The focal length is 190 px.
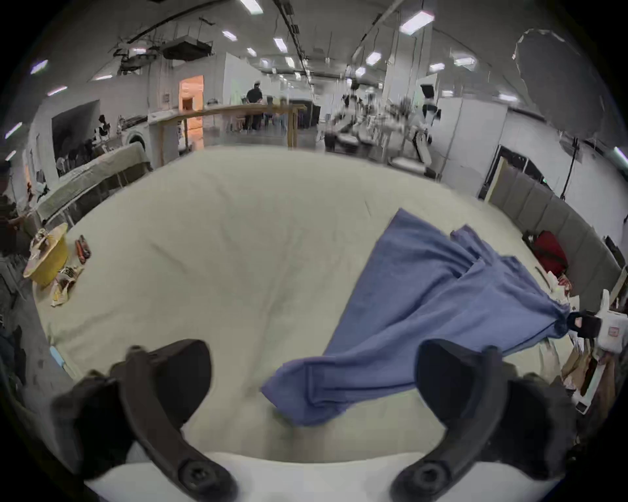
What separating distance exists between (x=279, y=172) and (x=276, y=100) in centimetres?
633.6

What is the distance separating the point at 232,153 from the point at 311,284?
86.7cm

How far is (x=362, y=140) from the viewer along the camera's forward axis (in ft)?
13.142

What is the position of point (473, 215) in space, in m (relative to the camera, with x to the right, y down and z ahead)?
(0.685, -0.154, 0.601)

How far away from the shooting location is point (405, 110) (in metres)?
1.649

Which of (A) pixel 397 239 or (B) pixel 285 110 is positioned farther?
(B) pixel 285 110

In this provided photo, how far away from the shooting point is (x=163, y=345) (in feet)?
0.462

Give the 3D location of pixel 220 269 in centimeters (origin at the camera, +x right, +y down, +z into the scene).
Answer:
(-12.9, 2.5, 23.6)

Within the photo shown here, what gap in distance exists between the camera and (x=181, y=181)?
1.584 feet

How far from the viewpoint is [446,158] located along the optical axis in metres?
2.537

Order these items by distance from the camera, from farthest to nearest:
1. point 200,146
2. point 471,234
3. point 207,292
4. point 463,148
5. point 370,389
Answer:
point 200,146 → point 463,148 → point 471,234 → point 207,292 → point 370,389

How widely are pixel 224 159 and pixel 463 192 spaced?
128.28 inches

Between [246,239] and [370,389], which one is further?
[246,239]

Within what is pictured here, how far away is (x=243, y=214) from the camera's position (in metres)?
0.351

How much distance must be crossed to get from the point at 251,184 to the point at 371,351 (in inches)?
18.87

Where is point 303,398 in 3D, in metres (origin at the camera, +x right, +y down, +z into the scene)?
(-0.009, 0.126, 0.127)

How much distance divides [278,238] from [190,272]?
0.491 feet

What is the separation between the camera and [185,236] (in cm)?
28.1

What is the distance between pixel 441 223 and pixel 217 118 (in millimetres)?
7241

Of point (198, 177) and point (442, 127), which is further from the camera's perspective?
point (442, 127)

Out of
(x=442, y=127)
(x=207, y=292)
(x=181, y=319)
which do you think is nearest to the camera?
(x=181, y=319)

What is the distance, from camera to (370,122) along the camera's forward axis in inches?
147.81

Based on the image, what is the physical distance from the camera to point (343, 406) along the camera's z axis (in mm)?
129
